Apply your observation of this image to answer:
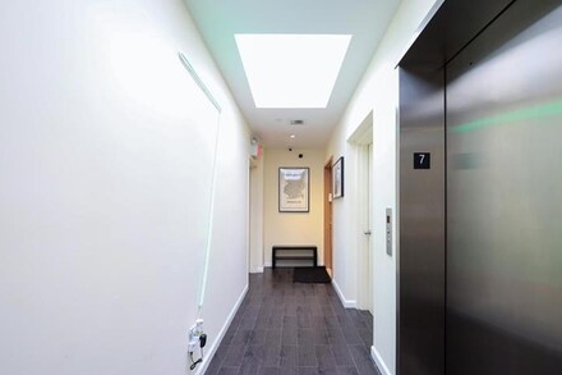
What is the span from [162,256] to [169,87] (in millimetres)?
971

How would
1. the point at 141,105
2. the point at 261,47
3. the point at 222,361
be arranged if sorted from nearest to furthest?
1. the point at 141,105
2. the point at 222,361
3. the point at 261,47

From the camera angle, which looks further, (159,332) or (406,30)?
(406,30)

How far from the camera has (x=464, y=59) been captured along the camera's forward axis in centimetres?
164

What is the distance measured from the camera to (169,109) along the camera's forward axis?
4.89ft

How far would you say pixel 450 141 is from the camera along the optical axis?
1.73m

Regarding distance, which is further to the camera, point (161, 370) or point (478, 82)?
point (478, 82)

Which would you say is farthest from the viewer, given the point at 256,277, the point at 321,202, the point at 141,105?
the point at 321,202

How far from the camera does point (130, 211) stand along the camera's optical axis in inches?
43.1

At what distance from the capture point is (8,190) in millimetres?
605

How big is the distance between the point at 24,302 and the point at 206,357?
165cm

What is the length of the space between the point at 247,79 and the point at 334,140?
213 centimetres

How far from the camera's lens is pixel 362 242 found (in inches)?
131

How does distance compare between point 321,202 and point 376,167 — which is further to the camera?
point 321,202

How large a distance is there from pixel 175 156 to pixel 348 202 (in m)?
2.46

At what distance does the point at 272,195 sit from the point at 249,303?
2626 millimetres

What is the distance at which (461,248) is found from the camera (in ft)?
5.20

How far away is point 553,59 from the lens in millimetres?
1155

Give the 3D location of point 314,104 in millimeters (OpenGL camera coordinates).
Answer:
(395, 1029, -3424)

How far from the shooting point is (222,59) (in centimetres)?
236

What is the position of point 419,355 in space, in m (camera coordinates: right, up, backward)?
(0.89, -1.11, -1.66)

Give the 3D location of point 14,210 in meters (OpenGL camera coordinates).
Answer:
(-0.70, -0.06, -0.62)

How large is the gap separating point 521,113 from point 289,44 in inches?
69.2
